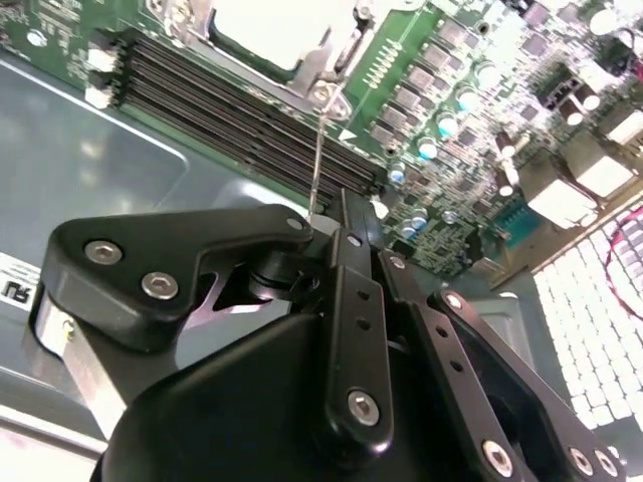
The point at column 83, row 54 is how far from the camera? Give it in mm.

Approximately 198 millimeters.

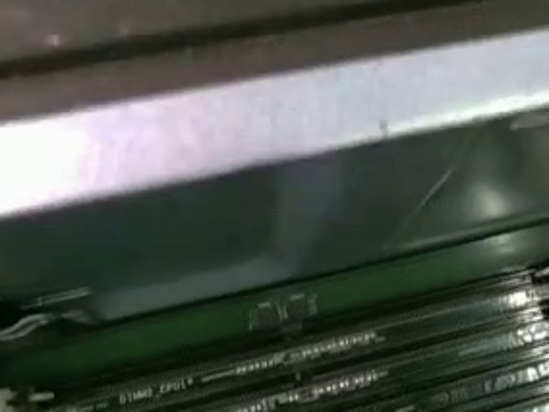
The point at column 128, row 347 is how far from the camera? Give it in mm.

Approximately 202 millimeters.

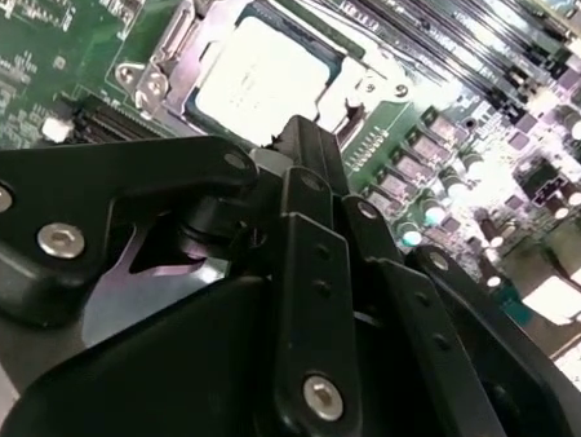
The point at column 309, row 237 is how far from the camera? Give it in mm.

Approximately 97 millimeters.

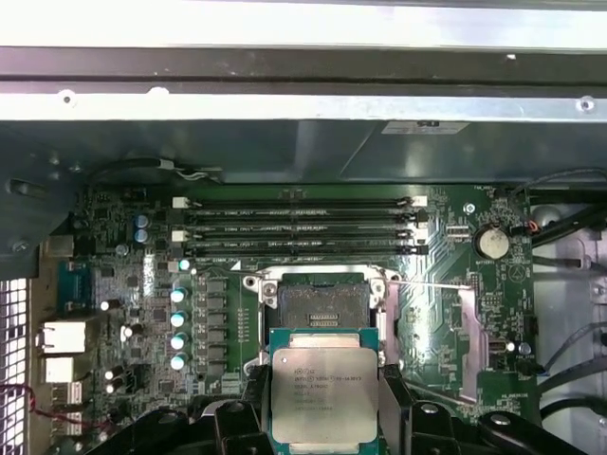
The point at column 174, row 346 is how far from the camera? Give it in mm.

Approximately 231 millimeters.

